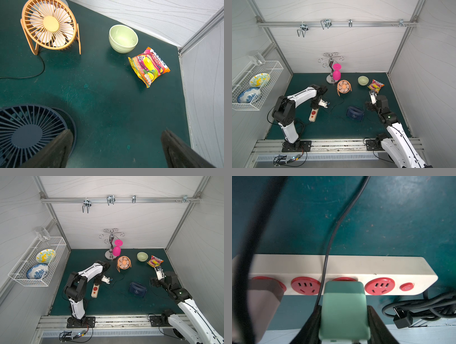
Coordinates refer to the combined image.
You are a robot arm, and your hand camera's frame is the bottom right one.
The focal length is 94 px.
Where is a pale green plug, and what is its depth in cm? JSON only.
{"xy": [342, 292], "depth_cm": 8.6}
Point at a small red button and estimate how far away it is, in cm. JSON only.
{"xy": [406, 287], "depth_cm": 10.8}
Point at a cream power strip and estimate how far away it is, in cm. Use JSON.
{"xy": [357, 266], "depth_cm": 10.0}
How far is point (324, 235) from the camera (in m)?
0.089
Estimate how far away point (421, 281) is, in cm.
10.5
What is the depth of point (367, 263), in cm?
10.3
